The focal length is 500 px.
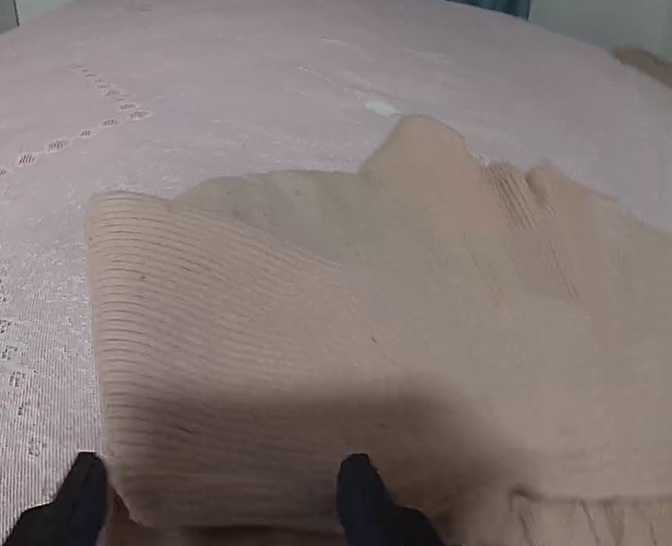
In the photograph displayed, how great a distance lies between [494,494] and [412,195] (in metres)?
0.16

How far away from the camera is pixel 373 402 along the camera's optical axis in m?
0.14

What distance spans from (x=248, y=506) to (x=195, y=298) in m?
0.07

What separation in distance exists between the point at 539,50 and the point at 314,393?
953 millimetres

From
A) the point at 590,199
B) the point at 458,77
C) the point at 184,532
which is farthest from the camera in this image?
the point at 458,77

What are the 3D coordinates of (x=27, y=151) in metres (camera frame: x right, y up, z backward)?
(-0.210, 0.093, -0.293)

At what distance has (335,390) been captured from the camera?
0.468 ft

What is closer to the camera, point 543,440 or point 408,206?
point 543,440

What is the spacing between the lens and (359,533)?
87mm

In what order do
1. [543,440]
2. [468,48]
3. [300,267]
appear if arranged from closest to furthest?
1. [543,440]
2. [300,267]
3. [468,48]

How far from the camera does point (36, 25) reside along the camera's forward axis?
78.0 centimetres

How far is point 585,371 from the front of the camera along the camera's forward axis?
0.572 feet

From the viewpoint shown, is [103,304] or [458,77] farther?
[458,77]

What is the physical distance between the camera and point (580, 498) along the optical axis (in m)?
0.13

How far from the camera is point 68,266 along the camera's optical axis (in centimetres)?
19.8

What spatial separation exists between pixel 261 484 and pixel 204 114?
30.2cm

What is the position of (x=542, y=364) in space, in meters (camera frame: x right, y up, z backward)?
(0.079, -0.031, -0.173)

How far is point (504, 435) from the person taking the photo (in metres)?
0.14

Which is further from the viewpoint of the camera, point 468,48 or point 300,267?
point 468,48

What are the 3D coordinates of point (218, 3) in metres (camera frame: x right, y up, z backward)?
(-0.196, 0.531, -0.846)

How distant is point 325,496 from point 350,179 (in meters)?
0.17

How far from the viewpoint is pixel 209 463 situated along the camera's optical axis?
12.2cm

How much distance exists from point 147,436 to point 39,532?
2.22 inches
